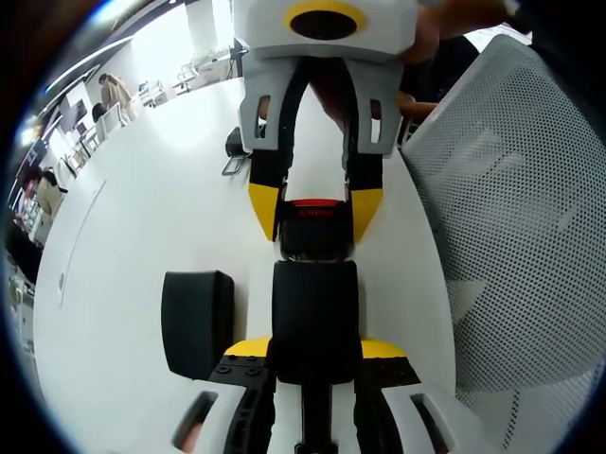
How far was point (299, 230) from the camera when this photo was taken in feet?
0.451

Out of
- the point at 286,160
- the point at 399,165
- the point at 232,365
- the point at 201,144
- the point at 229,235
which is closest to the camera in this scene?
the point at 232,365

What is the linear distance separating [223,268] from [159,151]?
0.873ft

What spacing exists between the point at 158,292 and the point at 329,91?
8.16 inches

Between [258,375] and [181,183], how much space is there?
220 millimetres

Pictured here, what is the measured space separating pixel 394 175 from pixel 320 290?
15.2cm

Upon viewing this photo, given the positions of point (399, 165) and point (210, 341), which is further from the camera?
point (399, 165)

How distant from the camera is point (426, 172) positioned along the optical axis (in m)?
0.186

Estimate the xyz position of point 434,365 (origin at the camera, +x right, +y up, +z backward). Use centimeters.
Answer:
(9.0, -9.3, -10.7)

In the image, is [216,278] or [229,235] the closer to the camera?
[216,278]

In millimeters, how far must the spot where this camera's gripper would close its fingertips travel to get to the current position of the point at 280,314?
32

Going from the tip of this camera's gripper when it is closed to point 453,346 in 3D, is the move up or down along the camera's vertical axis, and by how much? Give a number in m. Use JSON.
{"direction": "down", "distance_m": 0.024}

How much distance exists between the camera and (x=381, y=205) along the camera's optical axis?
171 millimetres

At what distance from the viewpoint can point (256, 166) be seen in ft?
0.383

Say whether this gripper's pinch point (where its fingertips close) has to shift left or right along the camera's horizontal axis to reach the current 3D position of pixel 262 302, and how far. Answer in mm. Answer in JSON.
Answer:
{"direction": "left", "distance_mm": 38}

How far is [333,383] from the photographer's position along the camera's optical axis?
8.8cm

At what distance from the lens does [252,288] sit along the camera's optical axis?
0.452ft

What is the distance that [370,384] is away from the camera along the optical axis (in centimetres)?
6.1

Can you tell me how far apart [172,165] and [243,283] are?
0.682 feet

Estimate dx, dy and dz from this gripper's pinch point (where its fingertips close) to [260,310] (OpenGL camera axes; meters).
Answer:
(-0.039, 0.010, -0.015)

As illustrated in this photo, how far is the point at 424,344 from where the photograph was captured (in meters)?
0.115

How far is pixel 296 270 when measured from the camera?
113 millimetres

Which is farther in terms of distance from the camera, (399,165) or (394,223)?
(399,165)

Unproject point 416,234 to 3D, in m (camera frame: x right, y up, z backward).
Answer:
(0.091, 0.006, -0.158)

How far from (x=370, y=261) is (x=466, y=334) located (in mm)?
111

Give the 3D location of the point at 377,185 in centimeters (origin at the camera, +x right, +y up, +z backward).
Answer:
(4.3, 3.6, -12.3)

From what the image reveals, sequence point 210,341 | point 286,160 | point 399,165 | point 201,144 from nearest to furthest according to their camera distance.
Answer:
point 210,341 < point 286,160 < point 399,165 < point 201,144
